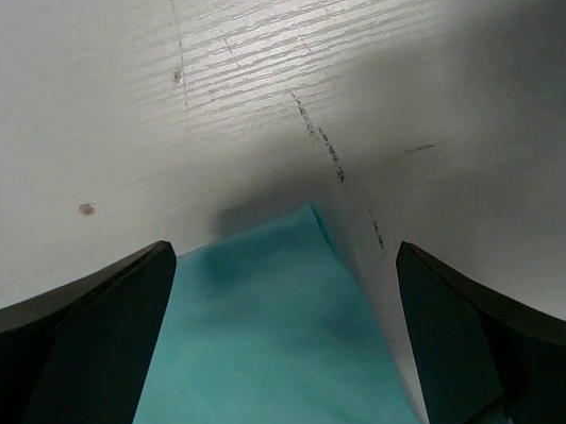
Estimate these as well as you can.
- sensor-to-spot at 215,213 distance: 0.176 m.
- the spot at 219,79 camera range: 0.158 m.
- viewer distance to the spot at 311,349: 0.190 m.
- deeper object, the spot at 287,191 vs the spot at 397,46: The spot at 287,191.
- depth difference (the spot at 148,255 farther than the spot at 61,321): 0.046 m.
